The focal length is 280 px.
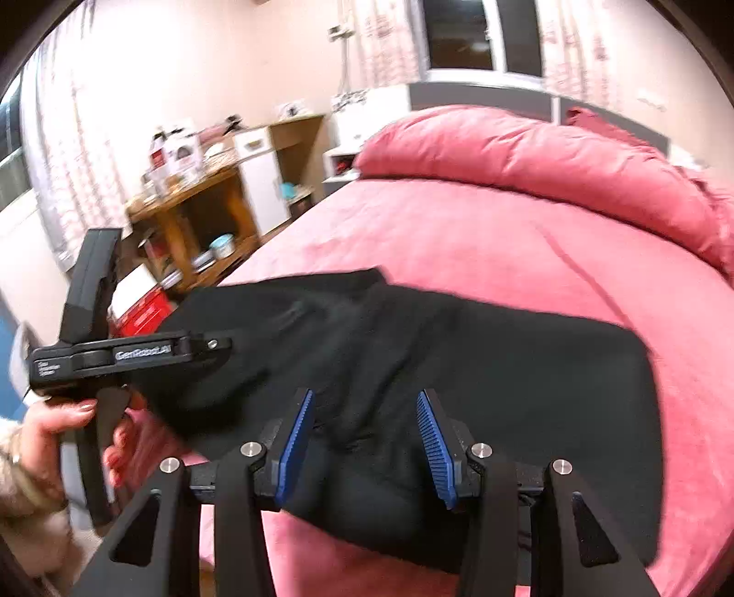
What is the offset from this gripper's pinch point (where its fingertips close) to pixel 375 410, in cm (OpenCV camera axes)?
(0.7, 2.5, 5.7)

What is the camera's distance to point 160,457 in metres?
0.189

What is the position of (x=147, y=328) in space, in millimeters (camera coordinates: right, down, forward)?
(-910, 32, 924)

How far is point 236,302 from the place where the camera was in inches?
12.96

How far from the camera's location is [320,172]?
2.059m

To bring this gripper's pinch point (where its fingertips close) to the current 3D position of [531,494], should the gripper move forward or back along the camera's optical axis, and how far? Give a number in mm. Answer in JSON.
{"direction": "back", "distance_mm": 69}

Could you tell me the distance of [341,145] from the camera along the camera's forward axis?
1.745m

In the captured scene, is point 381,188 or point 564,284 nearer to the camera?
point 564,284

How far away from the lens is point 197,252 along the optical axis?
1230mm

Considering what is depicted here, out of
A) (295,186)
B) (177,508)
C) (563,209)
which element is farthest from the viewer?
(295,186)

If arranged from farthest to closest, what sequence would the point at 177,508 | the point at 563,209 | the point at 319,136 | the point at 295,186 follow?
the point at 295,186 > the point at 319,136 > the point at 563,209 > the point at 177,508

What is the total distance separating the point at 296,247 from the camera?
46.5 cm

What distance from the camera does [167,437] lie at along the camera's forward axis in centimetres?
20.6

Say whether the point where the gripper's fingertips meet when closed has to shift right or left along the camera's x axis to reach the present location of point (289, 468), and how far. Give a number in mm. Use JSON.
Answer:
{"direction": "left", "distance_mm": 23}

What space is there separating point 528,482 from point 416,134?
0.743m

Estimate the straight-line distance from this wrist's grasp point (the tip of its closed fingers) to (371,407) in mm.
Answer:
62

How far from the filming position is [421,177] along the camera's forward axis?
68.8 cm

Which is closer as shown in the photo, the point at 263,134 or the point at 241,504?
the point at 241,504

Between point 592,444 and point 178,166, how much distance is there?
162.8cm

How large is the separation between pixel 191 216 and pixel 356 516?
169.8 cm

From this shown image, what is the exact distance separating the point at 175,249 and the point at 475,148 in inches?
46.37

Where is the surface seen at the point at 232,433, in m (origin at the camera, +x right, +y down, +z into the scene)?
(-0.106, 0.090, 0.196)

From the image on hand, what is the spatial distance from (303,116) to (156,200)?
47.00 inches

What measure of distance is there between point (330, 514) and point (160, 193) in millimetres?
1540

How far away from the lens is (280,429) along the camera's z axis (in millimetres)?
87

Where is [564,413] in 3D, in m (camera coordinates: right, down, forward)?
(0.142, 0.066, 0.155)
